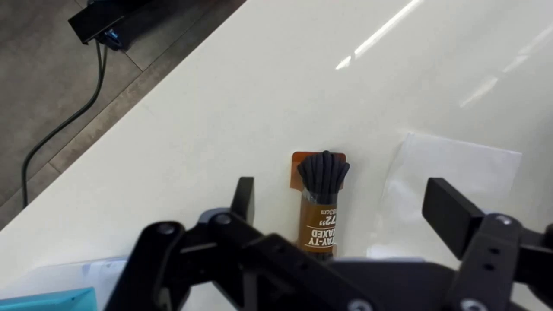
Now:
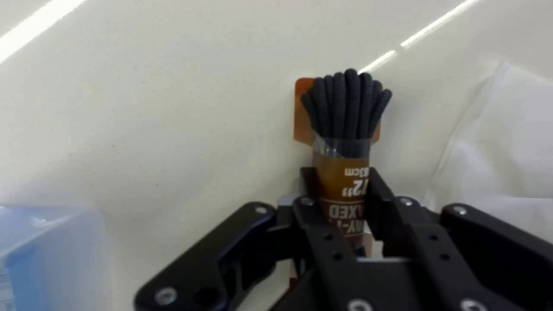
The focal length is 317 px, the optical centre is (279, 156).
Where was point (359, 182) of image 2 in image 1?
[329, 217]
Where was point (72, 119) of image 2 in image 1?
[155, 197]
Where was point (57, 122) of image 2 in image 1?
[146, 200]
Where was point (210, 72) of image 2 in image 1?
[234, 159]
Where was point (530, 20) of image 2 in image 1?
[426, 103]
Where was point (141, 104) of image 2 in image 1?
[195, 183]
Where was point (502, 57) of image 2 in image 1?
[412, 127]
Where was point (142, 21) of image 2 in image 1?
[191, 135]
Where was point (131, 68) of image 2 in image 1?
[187, 163]
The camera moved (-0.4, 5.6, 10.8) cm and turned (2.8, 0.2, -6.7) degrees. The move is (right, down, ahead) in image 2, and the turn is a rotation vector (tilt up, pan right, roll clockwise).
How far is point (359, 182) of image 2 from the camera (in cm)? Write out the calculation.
In image 1: (329, 217)
Lens distortion: small
With the camera's turn undone = (329, 217) rotated by (-2.8, -0.2, 6.7) degrees = (320, 239)
Parallax in y = 239 - 182 = 57 px
Pixels from centre = 239 - 156 = 83 px
Depth = (focal length * move down - pixels from centre * move ahead) / parallax = (317 * 5.6 - 83 * 10.8) / 57 = (1775.2 - 896.4) / 57 = 878.8 / 57 = 15.4 cm
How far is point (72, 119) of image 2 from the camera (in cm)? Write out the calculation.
In image 1: (155, 197)
Lens distortion: small
With the camera's turn undone = (155, 197) rotated by (-2.8, -0.2, 6.7) degrees = (148, 198)
Parallax in y = 198 - 119 = 79 px
Pixels from centre = 198 - 156 = 42 px
Depth = (focal length * move down - pixels from centre * move ahead) / parallax = (317 * 5.6 - 42 * 10.8) / 79 = (1775.2 - 453.6) / 79 = 1321.6 / 79 = 16.7 cm
